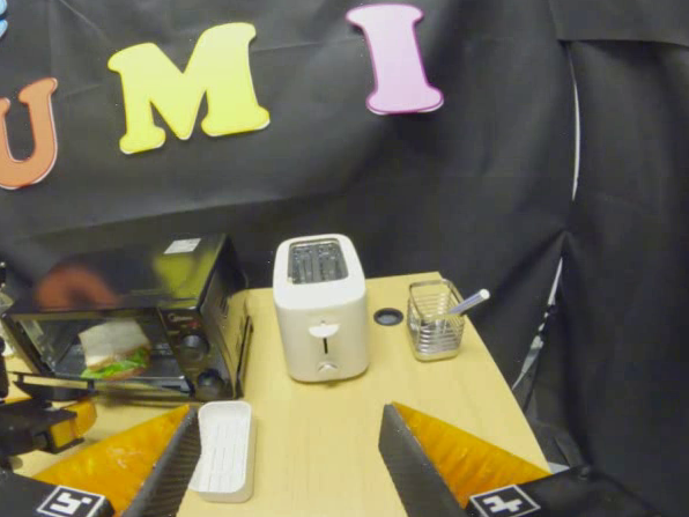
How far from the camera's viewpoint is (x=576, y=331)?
0.862 metres

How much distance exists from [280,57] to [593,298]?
975 mm

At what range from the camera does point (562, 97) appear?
72.5 centimetres

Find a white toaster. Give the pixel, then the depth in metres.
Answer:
(321,319), 0.475 metres

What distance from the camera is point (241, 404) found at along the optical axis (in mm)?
423

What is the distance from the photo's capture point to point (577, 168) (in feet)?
2.542

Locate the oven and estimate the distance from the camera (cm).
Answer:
(134, 312), 38.9 cm

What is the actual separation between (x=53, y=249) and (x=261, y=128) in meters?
0.681

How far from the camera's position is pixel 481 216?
0.876 meters

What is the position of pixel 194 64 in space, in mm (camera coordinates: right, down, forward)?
(-315, -508, 682)

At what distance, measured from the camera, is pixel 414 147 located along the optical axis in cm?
79.0

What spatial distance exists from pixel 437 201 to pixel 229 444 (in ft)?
2.351

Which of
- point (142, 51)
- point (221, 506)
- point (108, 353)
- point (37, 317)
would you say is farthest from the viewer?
point (142, 51)

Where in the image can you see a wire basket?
(436, 319)

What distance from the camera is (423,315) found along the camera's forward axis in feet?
1.746

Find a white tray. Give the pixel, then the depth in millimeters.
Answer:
[224, 451], 379 millimeters

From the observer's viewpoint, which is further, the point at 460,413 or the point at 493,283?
the point at 493,283

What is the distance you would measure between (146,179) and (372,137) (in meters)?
0.536

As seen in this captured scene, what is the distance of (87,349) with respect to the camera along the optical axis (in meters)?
0.462

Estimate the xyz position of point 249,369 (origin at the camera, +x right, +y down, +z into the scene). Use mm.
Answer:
(-150, 205, 561)

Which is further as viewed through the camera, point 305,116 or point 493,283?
point 493,283
